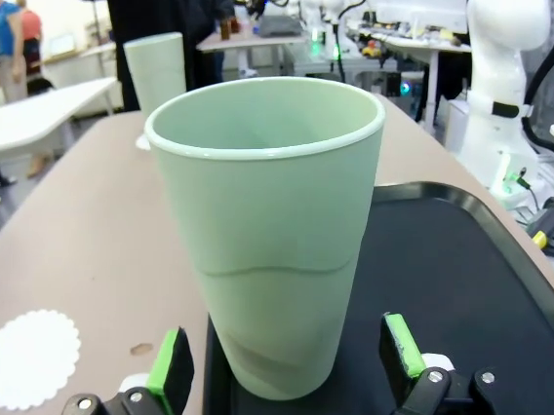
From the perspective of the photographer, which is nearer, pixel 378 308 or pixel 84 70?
pixel 378 308

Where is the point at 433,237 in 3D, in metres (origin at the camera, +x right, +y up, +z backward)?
(0.143, -0.027, -0.303)

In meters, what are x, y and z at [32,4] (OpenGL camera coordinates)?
(-3.109, 2.630, -3.231)

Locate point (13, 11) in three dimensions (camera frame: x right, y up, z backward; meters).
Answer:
(-2.109, 1.597, -1.961)

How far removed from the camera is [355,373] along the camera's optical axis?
199 mm

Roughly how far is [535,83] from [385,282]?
0.529 meters

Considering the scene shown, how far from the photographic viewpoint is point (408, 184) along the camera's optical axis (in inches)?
14.20

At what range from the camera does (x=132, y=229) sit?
342 mm

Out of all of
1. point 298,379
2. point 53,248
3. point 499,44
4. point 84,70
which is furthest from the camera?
point 84,70

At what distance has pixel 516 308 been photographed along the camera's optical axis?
0.732 ft

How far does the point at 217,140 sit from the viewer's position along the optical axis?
16.3 centimetres

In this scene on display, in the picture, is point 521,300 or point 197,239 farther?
point 521,300

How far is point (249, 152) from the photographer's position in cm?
9.2

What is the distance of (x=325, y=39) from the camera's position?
2.068 m

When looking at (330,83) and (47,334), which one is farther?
(47,334)

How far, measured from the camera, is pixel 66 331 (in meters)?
0.231

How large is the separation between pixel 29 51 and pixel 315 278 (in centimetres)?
466.7

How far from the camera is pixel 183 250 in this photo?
31.1cm

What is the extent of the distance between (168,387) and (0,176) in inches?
131.33

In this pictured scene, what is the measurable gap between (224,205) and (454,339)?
0.647ft

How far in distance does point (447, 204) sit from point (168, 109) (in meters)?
0.306

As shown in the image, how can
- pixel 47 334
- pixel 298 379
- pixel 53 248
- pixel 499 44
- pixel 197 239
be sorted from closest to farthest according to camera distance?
1. pixel 197 239
2. pixel 298 379
3. pixel 47 334
4. pixel 53 248
5. pixel 499 44

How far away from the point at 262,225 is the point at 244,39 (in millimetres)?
1912
